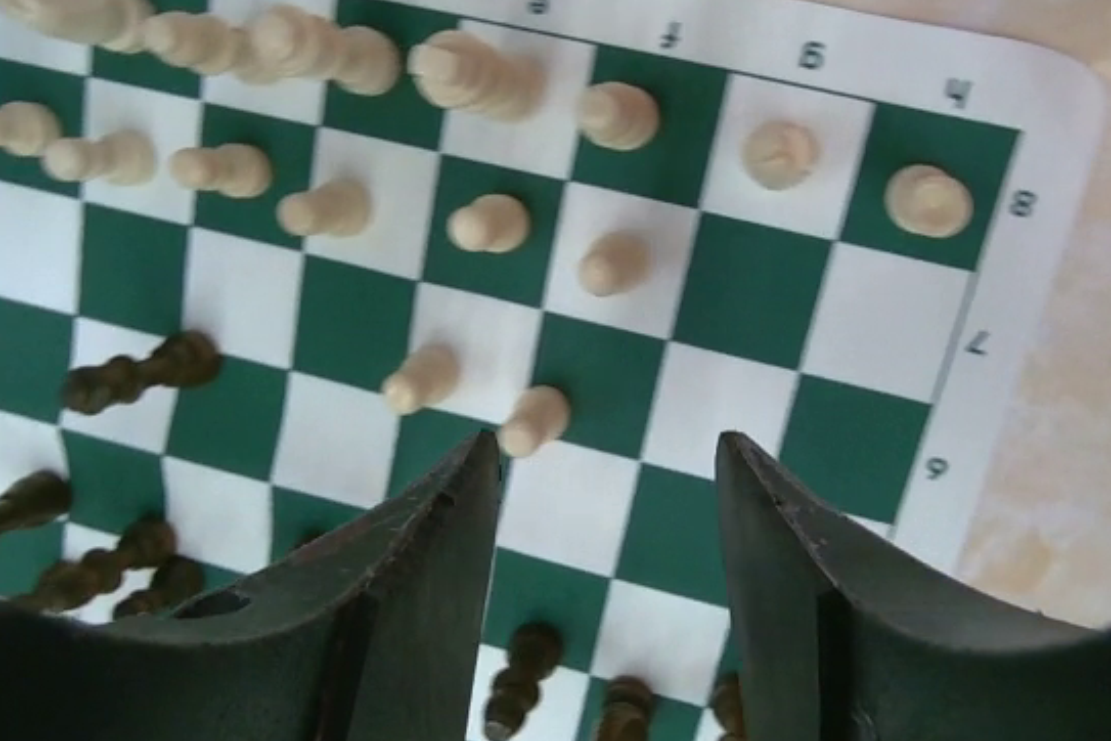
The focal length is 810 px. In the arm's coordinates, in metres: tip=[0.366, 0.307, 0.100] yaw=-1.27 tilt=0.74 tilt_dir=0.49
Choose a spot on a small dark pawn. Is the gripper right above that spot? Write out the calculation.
Small dark pawn: at (631, 701)
Where the gripper would land: (657, 369)
Gap right in the image ≈ -0.007 m
Gap up in the image ≈ -0.103 m
Image right, in the arm's axes = (cos(yaw), sin(yaw)) = (cos(-1.27), sin(-1.27)) = (0.296, -0.955)
Image up, in the arm's axes = (-sin(yaw), cos(yaw)) = (0.955, 0.296)
Move = gap right × image right + gap up × image up = -0.007 × (0.296, -0.955) + (-0.103) × (0.955, 0.296) = (-0.100, -0.024) m
New position = tip + move = (0.366, 0.307) + (-0.100, -0.024) = (0.266, 0.283) m
Length of the move = √((-0.100)² + (-0.024)²) = 0.103 m
Lined up (within 0.02 m)? 0.103 ≥ 0.02, so no
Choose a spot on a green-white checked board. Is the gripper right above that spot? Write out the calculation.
Green-white checked board: at (862, 344)
Where the gripper would land: (657, 369)
Gap right in the image ≈ 0.055 m
Gap up in the image ≈ 0.009 m
Image right, in the arm's axes = (cos(yaw), sin(yaw)) = (cos(-1.27), sin(-1.27)) = (0.296, -0.955)
Image up, in the arm's axes = (-sin(yaw), cos(yaw)) = (0.955, 0.296)
Move = gap right × image right + gap up × image up = 0.055 × (0.296, -0.955) + 0.009 × (0.955, 0.296) = (0.025, -0.050) m
New position = tip + move = (0.366, 0.307) + (0.025, -0.050) = (0.391, 0.257) m
Length of the move = √(0.025² + (-0.050)²) = 0.056 m
Lined up (within 0.02 m)? 0.056 ≥ 0.02, so no
